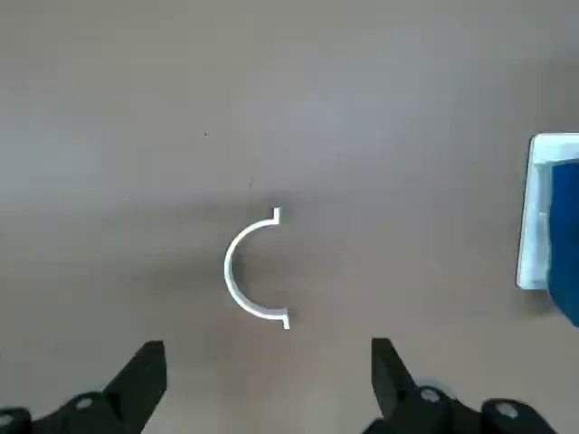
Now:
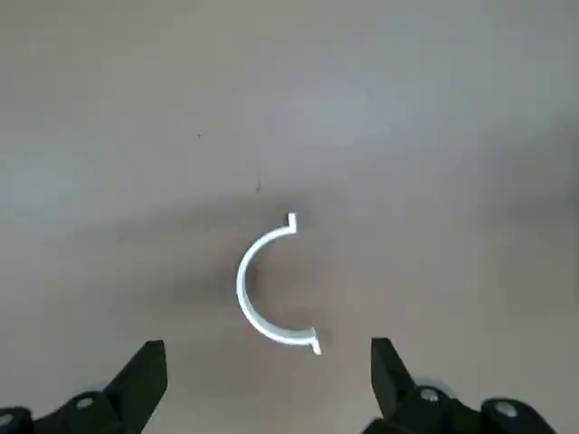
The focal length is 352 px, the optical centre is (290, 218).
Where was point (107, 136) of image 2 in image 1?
[126, 131]
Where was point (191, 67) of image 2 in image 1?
[202, 80]
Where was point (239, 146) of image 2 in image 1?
[237, 149]
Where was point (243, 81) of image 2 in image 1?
[245, 96]
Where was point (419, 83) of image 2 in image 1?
[390, 110]
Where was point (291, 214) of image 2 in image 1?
[276, 209]
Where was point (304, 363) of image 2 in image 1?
[277, 335]
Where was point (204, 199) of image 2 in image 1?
[204, 191]
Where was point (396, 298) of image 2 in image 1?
[358, 288]
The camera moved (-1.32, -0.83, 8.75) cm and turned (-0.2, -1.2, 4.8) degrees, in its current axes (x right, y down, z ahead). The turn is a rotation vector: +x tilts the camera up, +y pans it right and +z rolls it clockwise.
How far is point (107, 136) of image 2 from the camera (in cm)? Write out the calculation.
In image 1: (126, 131)
Lens distortion: small
With the camera's turn undone = (126, 131) rotated by (0.2, 1.2, -4.8) degrees = (128, 144)
Shift in x = 128 - 107 = 21 px
Pixels from centre = 128 - 290 = -162 px
Depth = (focal length * move right - pixels from centre * move ahead) / shift = (352 * (-1.32) - (-162) * 8.75) / 21 = (-464.64 - (-1417.5)) / 21 = 952.86 / 21 = 45.4 cm
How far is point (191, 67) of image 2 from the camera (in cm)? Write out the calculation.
In image 1: (202, 80)
Lens distortion: small
With the camera's turn undone = (202, 80) rotated by (0.2, 1.2, -4.8) degrees = (198, 87)
Shift in y = 87 - 67 = 20 px
Pixels from centre = 87 - 218 = -131 px
Depth = (focal length * move down - pixels from centre * move ahead) / shift = (352 * (-0.83) - (-131) * 8.75) / 20 = (-292.16 - (-1146.25)) / 20 = 854.09 / 20 = 42.7 cm
